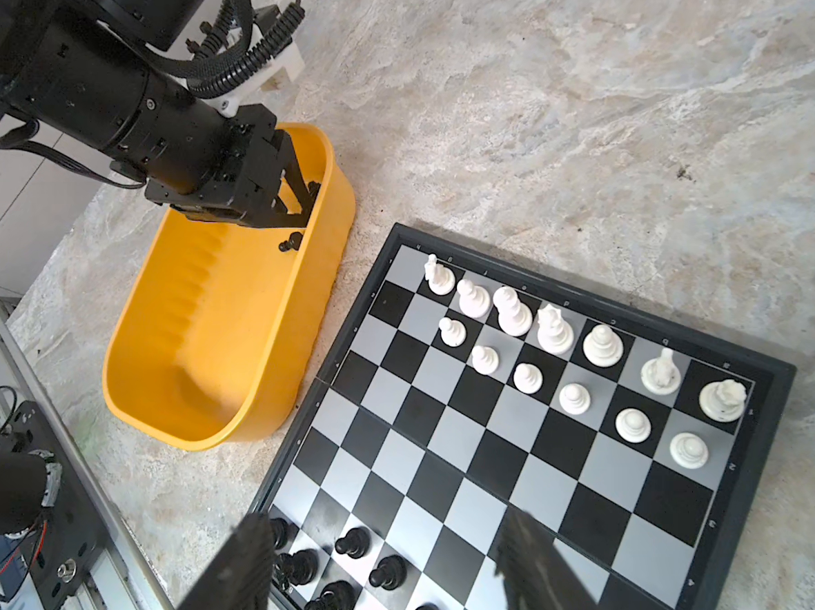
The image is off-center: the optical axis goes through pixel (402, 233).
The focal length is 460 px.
**I'm trying to figure out where the black chessman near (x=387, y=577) is compared to the tips of the gripper fingers. Can you give me x, y, z in mm? The axes follow the camera: x right, y down, z forward.**
(4, 113, 173)

**What is the 3D position of the toppled black pawn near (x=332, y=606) relative to the camera, given as x, y, z in mm with axes x right, y down, z forward?**
(-30, 182, 273)

